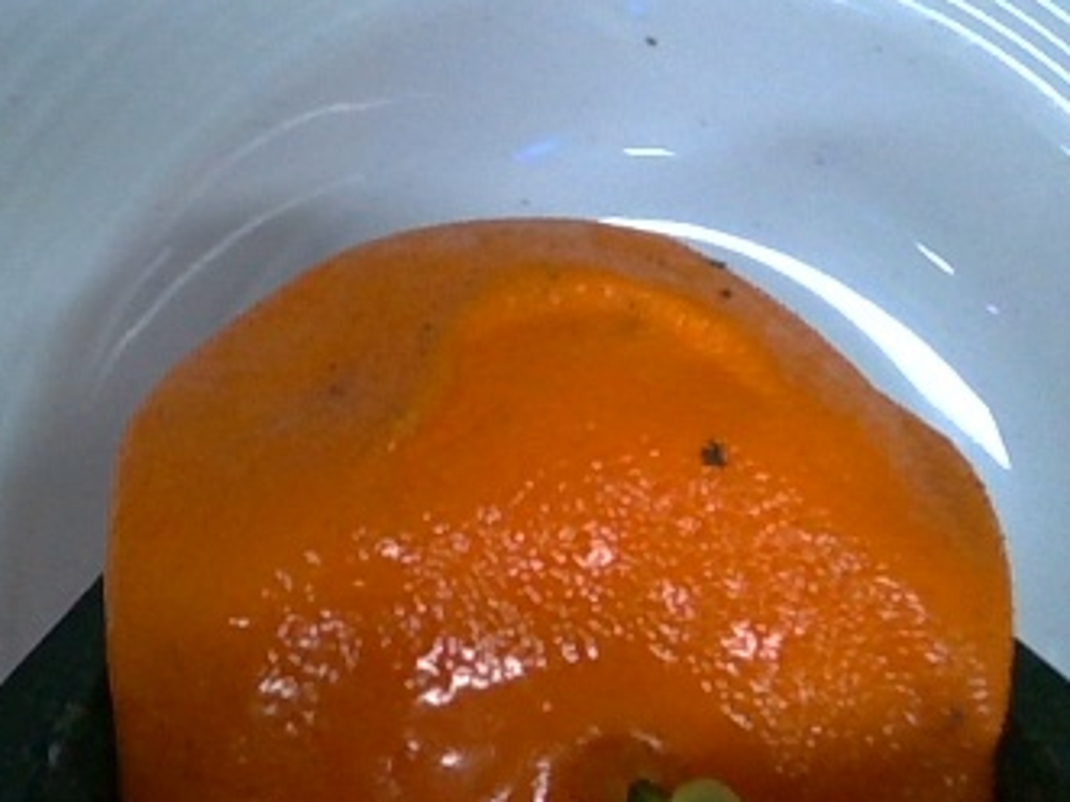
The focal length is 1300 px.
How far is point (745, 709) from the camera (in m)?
0.073
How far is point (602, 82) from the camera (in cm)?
16.7
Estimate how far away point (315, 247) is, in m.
0.164
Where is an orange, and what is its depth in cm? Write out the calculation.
Position in the image: (515, 522)
Edge pixels: (111, 674), (1006, 674)
Apparent span = 1006 - 111 = 895 px
Actual span ≈ 5.4 cm
Distance from the camera = focal length * actual span / apparent span = 1300 * 5.4 / 895 = 7.8 cm
